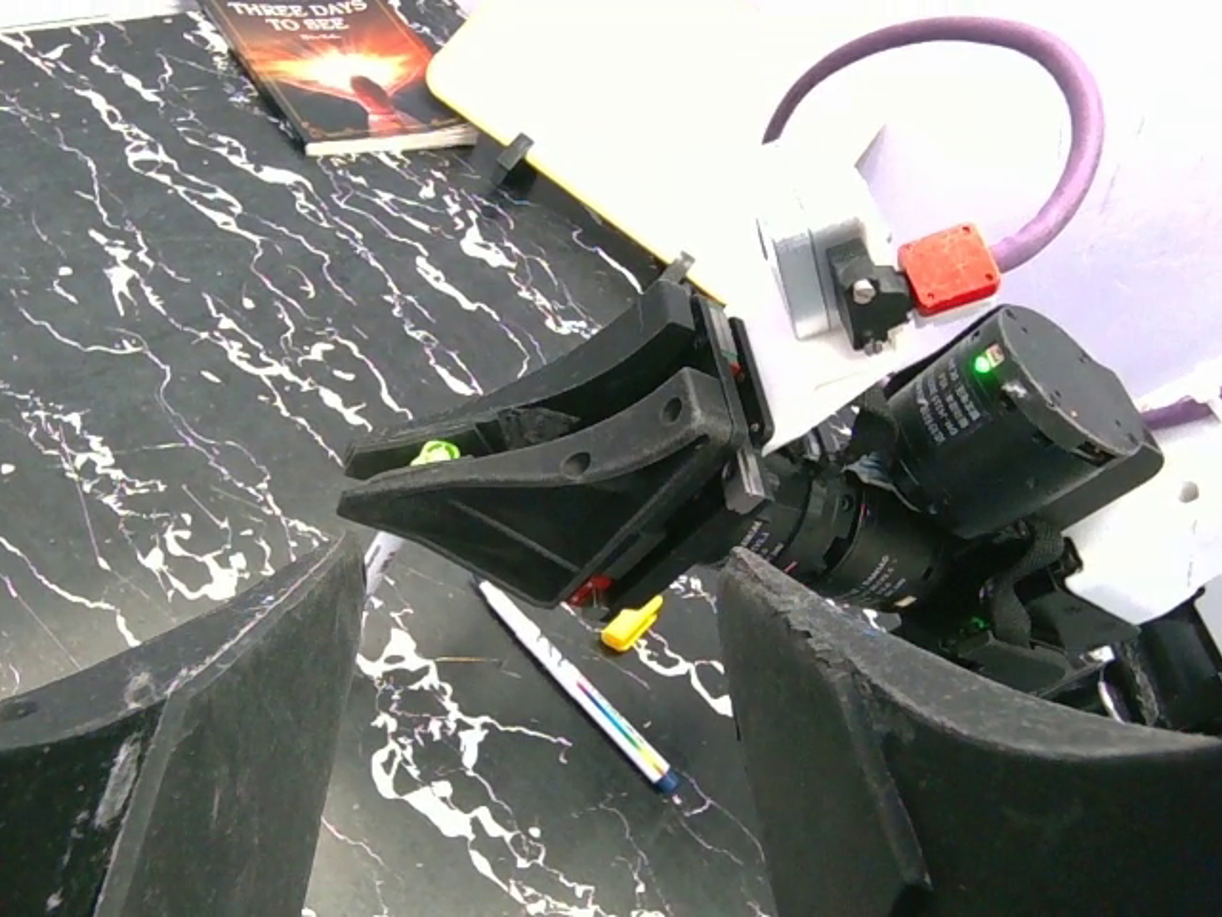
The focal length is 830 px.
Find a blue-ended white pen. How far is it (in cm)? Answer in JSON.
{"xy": [631, 744], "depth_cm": 38.0}
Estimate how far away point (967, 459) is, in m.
0.249
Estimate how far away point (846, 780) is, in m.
0.085
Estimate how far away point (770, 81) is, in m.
0.625
